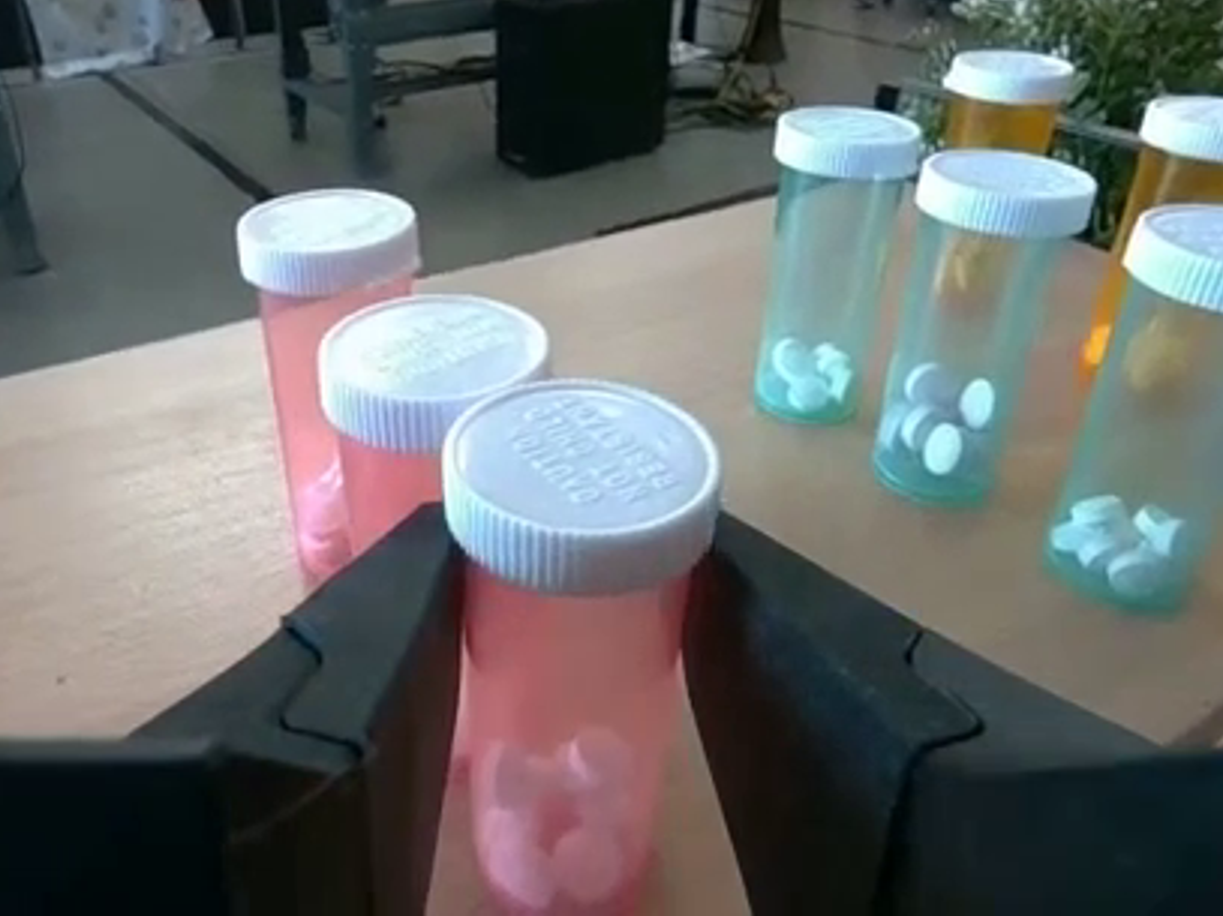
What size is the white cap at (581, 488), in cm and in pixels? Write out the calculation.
Physical size ≈ 2.5 cm
Endpoints: (446, 488), (719, 488)
Size in pixels = 719 - 446 = 273 px
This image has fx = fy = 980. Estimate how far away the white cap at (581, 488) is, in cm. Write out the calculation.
Depth = focal length * physical size / size in pixels = 980 * 2.5 / 273 = 9.0 cm
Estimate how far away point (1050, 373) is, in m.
0.231
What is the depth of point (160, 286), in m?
2.577
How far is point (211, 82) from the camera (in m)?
4.470
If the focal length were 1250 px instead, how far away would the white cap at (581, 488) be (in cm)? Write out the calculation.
Depth = focal length * physical size / size in pixels = 1250 * 2.5 / 273 = 11.4 cm
